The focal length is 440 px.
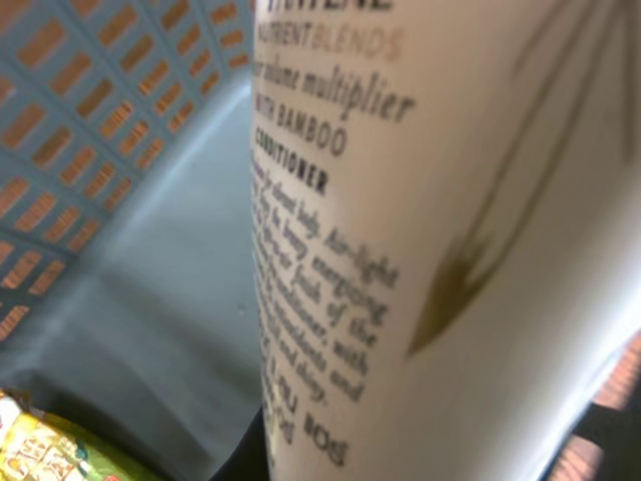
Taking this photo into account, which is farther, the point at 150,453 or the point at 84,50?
the point at 150,453

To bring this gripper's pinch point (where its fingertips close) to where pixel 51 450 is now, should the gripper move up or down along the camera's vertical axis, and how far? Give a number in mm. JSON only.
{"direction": "down", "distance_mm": 88}

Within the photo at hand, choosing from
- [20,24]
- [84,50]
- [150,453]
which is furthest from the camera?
[150,453]

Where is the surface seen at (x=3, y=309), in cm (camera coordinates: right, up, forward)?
(-19.8, -4.3, 28.1)

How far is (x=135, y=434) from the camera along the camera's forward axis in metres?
0.306

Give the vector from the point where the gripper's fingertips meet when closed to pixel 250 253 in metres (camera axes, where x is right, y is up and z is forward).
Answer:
(-0.057, 0.024, 0.237)

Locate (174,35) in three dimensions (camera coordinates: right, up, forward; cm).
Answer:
(-9.0, 12.7, 27.2)

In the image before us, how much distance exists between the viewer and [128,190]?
0.319 m

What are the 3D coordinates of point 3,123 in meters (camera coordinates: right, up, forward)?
(-0.152, 0.056, 0.216)

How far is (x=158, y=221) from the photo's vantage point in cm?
33.7

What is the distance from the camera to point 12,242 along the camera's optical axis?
261 mm

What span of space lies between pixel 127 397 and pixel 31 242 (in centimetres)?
12.2

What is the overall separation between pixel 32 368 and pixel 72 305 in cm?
4.9

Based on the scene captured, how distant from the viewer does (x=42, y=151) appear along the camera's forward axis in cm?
24.4

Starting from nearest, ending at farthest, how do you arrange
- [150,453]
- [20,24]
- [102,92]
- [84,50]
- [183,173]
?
[20,24] < [84,50] < [102,92] < [150,453] < [183,173]

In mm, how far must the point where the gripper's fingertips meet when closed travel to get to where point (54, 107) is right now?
225

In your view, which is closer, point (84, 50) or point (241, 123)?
point (84, 50)

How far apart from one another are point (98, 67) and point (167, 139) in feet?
0.283

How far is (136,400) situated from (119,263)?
3.88 inches

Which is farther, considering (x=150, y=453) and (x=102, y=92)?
(x=150, y=453)

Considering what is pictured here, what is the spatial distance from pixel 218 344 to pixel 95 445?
3.74 inches

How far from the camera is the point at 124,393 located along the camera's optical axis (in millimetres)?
311

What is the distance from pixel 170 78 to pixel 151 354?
0.192m

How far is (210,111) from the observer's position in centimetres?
34.4

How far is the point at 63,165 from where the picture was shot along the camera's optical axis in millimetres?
260

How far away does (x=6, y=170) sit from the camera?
23.2 centimetres
